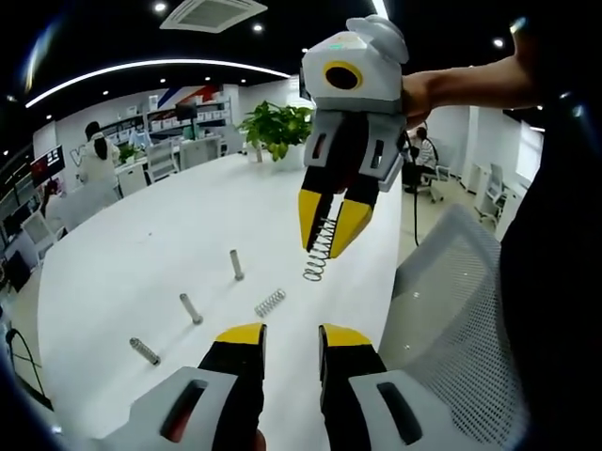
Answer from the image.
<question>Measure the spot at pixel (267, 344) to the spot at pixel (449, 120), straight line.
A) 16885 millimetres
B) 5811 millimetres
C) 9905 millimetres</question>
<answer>B</answer>
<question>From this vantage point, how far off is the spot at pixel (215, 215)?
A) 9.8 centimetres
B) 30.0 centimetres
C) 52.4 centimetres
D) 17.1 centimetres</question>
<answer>C</answer>
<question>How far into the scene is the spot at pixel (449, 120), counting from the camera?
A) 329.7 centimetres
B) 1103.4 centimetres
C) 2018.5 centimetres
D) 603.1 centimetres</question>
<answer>A</answer>
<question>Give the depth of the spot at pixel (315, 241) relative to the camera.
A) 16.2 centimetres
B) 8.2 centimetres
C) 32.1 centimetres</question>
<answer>A</answer>
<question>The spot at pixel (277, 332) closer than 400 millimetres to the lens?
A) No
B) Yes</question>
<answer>B</answer>
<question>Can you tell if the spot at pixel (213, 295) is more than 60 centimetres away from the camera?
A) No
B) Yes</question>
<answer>A</answer>
